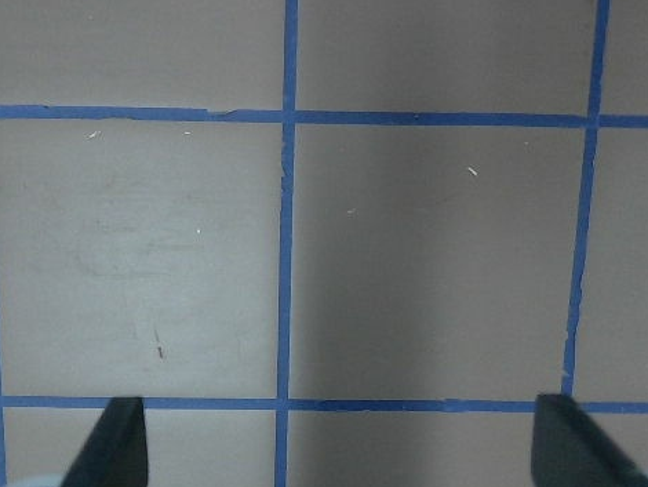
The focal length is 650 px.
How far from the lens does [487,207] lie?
52.6cm

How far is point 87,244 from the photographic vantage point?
0.511 m

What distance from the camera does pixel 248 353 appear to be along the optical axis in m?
0.533

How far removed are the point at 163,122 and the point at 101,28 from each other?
3.30 inches

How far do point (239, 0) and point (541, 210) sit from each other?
0.290m

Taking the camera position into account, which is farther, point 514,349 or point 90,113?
point 514,349

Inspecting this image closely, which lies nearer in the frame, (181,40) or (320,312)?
(181,40)

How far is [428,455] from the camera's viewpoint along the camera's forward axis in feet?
1.823

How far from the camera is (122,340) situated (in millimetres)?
525

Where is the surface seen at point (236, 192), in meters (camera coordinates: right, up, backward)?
(-0.070, 0.041, -0.513)

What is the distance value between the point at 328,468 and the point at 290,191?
0.240m

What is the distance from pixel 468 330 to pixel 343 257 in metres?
0.121

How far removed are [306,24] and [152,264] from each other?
22.5 centimetres

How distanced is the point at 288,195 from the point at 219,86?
0.100 m

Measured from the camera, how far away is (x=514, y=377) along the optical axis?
550mm

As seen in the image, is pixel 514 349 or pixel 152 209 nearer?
pixel 152 209

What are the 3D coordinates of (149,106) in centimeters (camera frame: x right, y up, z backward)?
(-13.6, 10.7, -49.9)

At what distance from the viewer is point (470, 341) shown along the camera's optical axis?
21.36 inches

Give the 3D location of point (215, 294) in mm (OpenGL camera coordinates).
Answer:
(-89, -42, -524)

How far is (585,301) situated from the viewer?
543mm

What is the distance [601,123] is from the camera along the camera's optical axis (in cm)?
52.2
